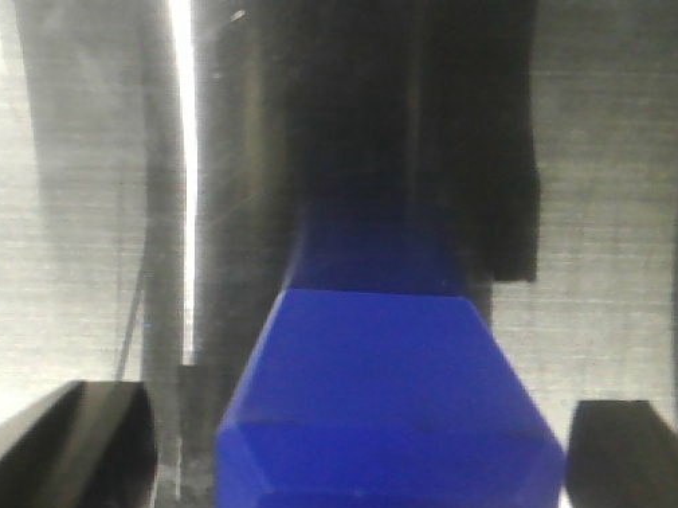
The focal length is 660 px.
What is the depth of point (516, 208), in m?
0.145
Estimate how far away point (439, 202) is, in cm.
14.5
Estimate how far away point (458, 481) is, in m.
0.083
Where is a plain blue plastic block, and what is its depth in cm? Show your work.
Pixel: (392, 462)
Edge pixels: (218, 467), (563, 467)
Span in the image = 563 - 218 = 345 px
Actual span: about 4.6 cm
Depth = focal length * actual span / span in the image = 660 * 4.6 / 345 = 8.8 cm
